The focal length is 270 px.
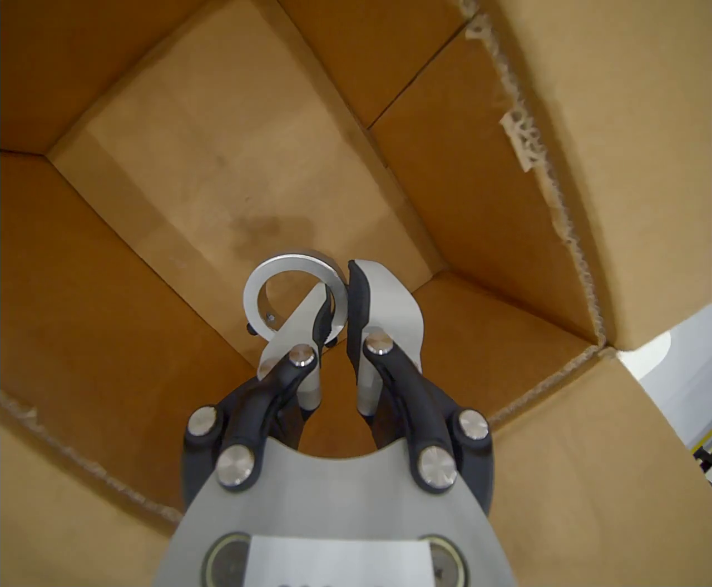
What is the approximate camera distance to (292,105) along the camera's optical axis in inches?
8.05

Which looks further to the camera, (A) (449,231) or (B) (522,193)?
(A) (449,231)

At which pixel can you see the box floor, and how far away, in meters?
(196, 165), 0.209 meters

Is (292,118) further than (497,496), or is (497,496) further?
(292,118)

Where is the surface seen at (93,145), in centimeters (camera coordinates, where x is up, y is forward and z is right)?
(10.8, 19.3, -20.0)

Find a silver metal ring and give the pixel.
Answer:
(288, 289)

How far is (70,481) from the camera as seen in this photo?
10.2cm

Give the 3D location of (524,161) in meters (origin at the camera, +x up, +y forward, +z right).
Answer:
(0.045, 0.095, 0.065)

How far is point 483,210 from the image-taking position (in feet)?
0.473

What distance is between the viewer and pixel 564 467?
0.114 metres

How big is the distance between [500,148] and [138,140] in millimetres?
250

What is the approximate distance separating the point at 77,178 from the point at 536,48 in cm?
30.2

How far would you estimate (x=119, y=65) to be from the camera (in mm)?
171

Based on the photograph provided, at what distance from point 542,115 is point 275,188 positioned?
190mm

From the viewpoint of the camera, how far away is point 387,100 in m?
0.156

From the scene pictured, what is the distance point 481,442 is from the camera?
6.4 centimetres

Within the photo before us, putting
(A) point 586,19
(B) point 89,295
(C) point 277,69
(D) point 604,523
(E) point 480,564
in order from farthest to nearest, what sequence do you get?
(C) point 277,69 → (B) point 89,295 → (D) point 604,523 → (A) point 586,19 → (E) point 480,564

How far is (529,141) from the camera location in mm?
89

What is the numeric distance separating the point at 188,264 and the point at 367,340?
21.1 cm
